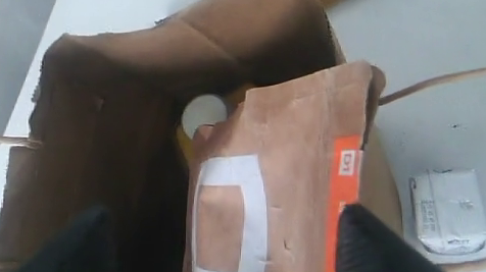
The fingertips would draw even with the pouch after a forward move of 7 centimetres.
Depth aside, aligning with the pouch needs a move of 3 centimetres right and 6 centimetres down.
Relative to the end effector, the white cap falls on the left.
